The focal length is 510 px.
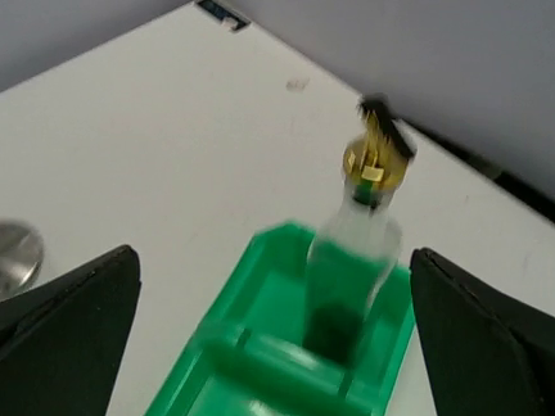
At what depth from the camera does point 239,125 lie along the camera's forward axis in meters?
0.670

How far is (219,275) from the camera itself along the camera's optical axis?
539 millimetres

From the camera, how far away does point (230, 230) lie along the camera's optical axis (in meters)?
0.572

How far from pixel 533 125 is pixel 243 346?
41.8cm

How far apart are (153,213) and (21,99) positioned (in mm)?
288

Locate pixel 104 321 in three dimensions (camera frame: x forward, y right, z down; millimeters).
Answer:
(123, -42, 27)

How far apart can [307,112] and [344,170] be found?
1.379 feet

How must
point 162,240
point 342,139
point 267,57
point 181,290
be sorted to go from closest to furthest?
1. point 181,290
2. point 162,240
3. point 342,139
4. point 267,57

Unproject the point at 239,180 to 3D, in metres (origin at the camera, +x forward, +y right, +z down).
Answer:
(0.613, -0.046, -0.034)

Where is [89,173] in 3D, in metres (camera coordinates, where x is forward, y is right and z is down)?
(0.622, -0.230, -0.042)

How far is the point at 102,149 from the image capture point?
645 mm

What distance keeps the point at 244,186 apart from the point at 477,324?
52.2cm

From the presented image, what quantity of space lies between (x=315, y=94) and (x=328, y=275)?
41.3cm

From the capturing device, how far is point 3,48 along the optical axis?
70.9 cm

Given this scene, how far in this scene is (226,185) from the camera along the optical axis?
60.9 cm

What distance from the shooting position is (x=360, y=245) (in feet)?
1.056

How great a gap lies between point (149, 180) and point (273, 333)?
247 millimetres

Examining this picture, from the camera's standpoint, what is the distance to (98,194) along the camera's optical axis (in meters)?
0.603

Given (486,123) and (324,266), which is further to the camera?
(486,123)

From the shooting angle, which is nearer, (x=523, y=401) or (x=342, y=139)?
(x=523, y=401)

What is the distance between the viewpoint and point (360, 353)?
1.484 feet

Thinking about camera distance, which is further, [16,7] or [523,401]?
[16,7]

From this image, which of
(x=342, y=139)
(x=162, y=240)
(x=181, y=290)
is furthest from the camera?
(x=342, y=139)
